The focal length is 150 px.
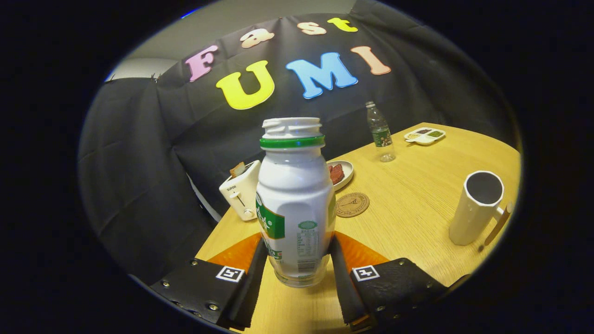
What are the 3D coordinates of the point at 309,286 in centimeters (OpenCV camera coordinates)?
(0.8, 14.3, 12.1)

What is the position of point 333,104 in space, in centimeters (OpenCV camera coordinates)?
(15.7, -39.4, 67.5)

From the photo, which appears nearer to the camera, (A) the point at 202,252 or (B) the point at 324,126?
(A) the point at 202,252

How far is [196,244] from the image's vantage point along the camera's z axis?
60.0cm

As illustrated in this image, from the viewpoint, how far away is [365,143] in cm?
75.2

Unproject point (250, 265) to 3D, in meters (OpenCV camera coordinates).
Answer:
(-0.034, 0.070, 0.079)

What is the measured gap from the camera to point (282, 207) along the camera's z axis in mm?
82

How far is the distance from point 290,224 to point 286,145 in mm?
52

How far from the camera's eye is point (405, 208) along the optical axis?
0.796 feet

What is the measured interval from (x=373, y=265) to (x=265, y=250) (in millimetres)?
88

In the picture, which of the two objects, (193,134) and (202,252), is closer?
(202,252)

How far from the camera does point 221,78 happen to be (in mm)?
571

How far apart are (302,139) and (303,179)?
0.082 ft

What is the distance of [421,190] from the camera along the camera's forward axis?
0.839 feet

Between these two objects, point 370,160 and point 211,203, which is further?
point 211,203

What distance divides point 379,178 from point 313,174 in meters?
0.356

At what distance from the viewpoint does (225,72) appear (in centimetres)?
56.1

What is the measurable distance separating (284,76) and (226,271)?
82.5cm

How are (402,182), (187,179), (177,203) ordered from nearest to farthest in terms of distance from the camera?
(402,182), (177,203), (187,179)

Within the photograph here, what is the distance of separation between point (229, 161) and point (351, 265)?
0.798m

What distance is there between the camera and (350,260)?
85 millimetres

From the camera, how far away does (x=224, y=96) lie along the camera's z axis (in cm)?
61.4

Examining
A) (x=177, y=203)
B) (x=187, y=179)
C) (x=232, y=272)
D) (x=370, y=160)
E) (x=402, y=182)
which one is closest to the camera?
(x=232, y=272)
